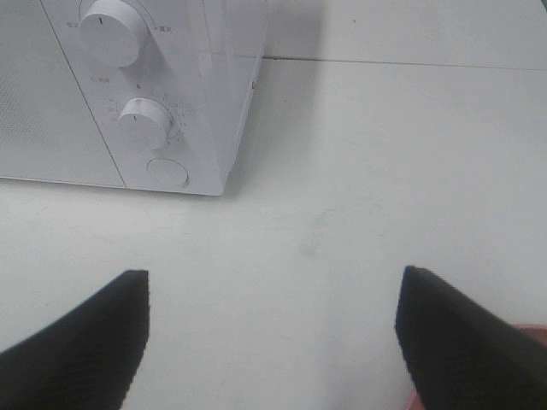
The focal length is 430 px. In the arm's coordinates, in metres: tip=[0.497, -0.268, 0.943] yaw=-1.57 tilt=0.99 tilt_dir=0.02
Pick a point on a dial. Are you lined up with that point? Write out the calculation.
Dial: pixel (145, 121)
Spot straight below the gripper: below the picture
Error right in the picture ≈ -0.090 m
Error up in the picture ≈ 0.174 m
Picture right, in the arm's axes = (cos(yaw), sin(yaw)) = (cos(-1.57), sin(-1.57)) = (0.001, -1.000)
Picture up, in the arm's axes = (-sin(yaw), cos(yaw)) = (1.000, 0.001)
Move = error right × picture right + error up × picture up = -0.090 × (0.001, -1.000) + 0.174 × (1.000, 0.001) = (0.174, 0.090) m
New position = tip + move = (0.497, -0.268) + (0.174, 0.090) = (0.671, -0.178) m
Length of the move = √(0.174² + 0.090²) = 0.196 m
Lined up (within 0.02 m)? 0.196 ≥ 0.02, so no
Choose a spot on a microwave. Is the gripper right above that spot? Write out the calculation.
Microwave: pixel (126, 93)
Spot straight below the gripper: below the picture
Error right in the picture ≈ -0.105 m
Error up in the picture ≈ 0.194 m
Picture right, in the arm's axes = (cos(yaw), sin(yaw)) = (cos(-1.57), sin(-1.57)) = (0.001, -1.000)
Picture up, in the arm's axes = (-sin(yaw), cos(yaw)) = (1.000, 0.001)
Move = error right × picture right + error up × picture up = -0.105 × (0.001, -1.000) + 0.194 × (1.000, 0.001) = (0.194, 0.105) m
New position = tip + move = (0.497, -0.268) + (0.194, 0.105) = (0.691, -0.163) m
Length of the move = √(0.194² + 0.105²) = 0.221 m
Lined up (within 0.02 m)? 0.221 ≥ 0.02, so no
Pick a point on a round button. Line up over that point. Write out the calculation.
Round button: pixel (114, 33)
Spot straight below the gripper: below the picture
Error right in the picture ≈ -0.092 m
Error up in the picture ≈ 0.179 m
Picture right, in the arm's axes = (cos(yaw), sin(yaw)) = (cos(-1.57), sin(-1.57)) = (0.001, -1.000)
Picture up, in the arm's axes = (-sin(yaw), cos(yaw)) = (1.000, 0.001)
Move = error right × picture right + error up × picture up = -0.092 × (0.001, -1.000) + 0.179 × (1.000, 0.001) = (0.179, 0.092) m
New position = tip + move = (0.497, -0.268) + (0.179, 0.092) = (0.676, -0.176) m
Length of the move = √(0.179² + 0.092²) = 0.201 m
Lined up already (within 0.02 m)? 0.201 ≥ 0.02, so no
